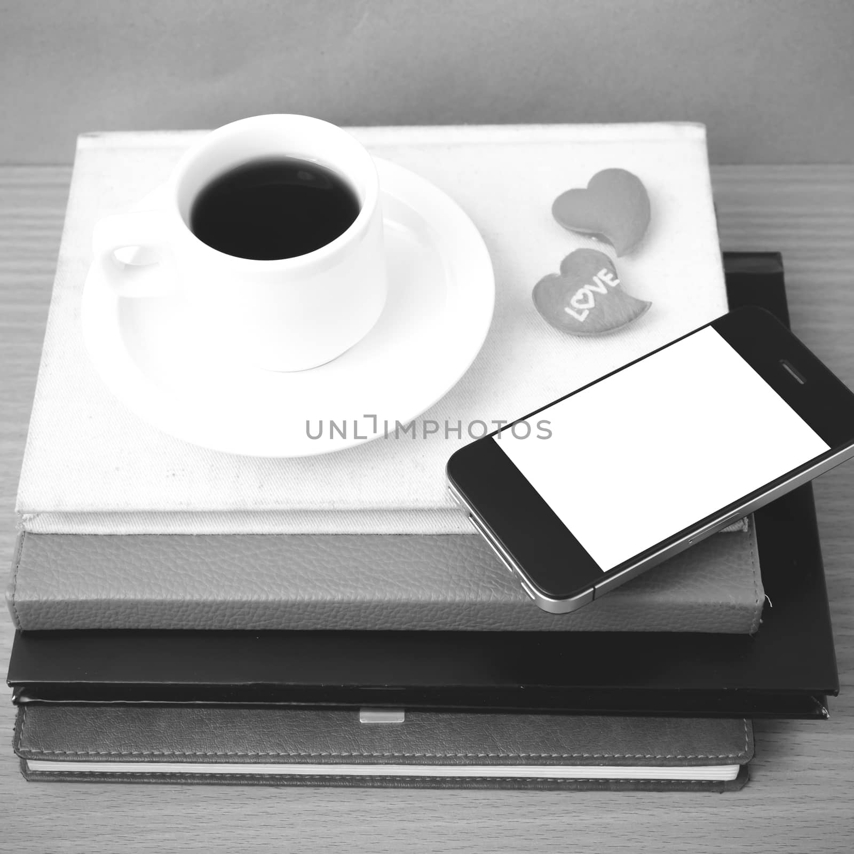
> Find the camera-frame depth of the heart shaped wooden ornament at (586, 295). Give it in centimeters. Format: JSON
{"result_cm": 47.5}
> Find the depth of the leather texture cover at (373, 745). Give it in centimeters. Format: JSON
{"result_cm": 46.4}
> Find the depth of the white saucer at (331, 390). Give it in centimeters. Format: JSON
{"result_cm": 44.9}
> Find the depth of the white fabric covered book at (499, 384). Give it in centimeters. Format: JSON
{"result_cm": 46.7}
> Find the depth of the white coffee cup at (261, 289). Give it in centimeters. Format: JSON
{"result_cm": 41.6}
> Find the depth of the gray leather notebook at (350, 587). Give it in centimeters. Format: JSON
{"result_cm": 44.1}
